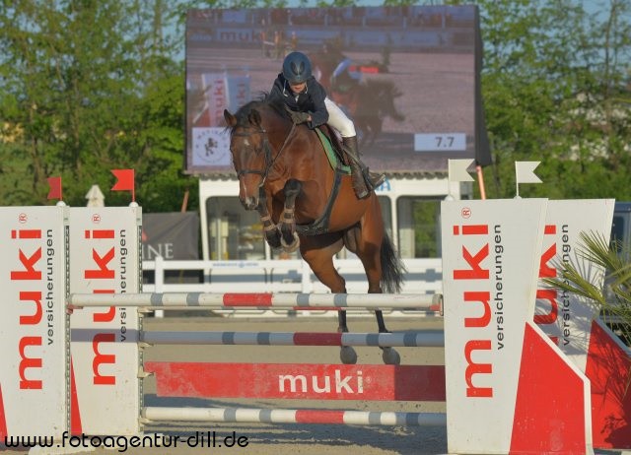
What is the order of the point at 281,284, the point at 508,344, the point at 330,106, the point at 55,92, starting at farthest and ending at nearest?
1. the point at 55,92
2. the point at 281,284
3. the point at 330,106
4. the point at 508,344

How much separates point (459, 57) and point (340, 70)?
2.14 m

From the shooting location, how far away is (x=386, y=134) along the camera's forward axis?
4228 cm

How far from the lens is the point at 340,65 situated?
4206 centimetres

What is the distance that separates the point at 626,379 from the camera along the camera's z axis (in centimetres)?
1242

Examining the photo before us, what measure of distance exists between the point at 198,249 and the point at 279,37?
5210 mm

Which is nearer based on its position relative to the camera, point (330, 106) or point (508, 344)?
point (508, 344)

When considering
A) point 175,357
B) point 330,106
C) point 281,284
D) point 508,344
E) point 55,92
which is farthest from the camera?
point 55,92

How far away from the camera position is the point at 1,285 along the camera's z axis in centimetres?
1366

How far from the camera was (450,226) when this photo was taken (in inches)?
472

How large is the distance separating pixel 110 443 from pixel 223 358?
1125cm

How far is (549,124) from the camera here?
52.1 meters

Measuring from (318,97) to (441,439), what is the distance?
2.49 m

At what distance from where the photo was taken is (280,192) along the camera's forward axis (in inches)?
590

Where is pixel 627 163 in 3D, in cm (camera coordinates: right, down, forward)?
(673, -137, 5087)

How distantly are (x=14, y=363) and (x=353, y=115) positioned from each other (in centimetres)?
2866

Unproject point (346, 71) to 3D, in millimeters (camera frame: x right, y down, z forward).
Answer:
(554, -2786, 42031)

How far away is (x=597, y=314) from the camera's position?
491 inches

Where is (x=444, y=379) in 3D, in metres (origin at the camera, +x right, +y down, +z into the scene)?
(0.68, 0.81, 12.54)

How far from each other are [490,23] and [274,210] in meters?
39.3

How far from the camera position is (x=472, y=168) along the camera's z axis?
13.0 meters

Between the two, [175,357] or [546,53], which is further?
[546,53]

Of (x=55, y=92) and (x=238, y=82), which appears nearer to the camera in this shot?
(x=238, y=82)
